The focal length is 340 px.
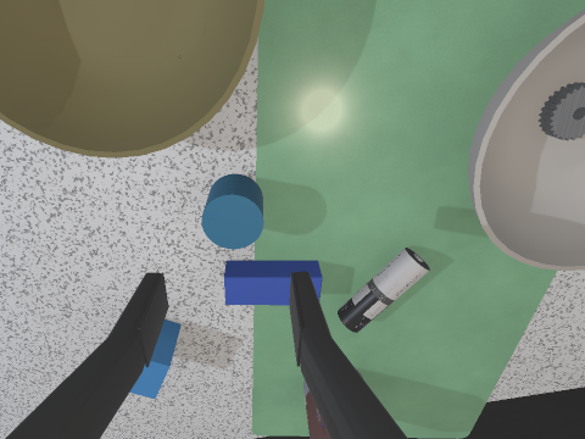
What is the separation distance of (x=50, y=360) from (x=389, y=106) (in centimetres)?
33.4

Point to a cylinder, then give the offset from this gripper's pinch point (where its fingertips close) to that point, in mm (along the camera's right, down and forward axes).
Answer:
(233, 212), offset (-11, -28, 73)

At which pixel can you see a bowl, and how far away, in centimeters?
[572, 179], 22.9 centimeters

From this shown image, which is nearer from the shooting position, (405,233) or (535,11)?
(535,11)

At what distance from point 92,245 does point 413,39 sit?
0.237 m

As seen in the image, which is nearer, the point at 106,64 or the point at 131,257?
the point at 106,64

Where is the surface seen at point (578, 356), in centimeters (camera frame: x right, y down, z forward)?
(24.2, 11.7, 32.1)

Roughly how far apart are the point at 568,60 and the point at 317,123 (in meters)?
0.132

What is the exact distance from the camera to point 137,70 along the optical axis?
0.174 meters

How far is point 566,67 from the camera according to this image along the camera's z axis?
0.197m

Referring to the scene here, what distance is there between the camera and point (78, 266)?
0.235m

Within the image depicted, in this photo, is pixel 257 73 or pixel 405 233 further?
pixel 405 233

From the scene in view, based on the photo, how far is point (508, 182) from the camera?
0.738 feet

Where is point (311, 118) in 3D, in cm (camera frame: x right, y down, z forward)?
(1.0, -5.8, 20.0)

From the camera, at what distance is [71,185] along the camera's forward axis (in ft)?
0.676

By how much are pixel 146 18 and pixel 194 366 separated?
26.5cm

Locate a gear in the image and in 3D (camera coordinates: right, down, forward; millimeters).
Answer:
(574, 111), at (155, -60, 207)

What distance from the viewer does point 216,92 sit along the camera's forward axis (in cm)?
15.5

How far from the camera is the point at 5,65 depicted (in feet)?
0.491

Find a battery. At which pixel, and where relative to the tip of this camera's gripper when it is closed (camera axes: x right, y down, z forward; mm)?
(383, 289), offset (83, 24, 126)

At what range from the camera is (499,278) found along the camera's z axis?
0.270 m

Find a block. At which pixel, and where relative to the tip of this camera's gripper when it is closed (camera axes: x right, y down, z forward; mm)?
(265,281), offset (3, 17, 112)
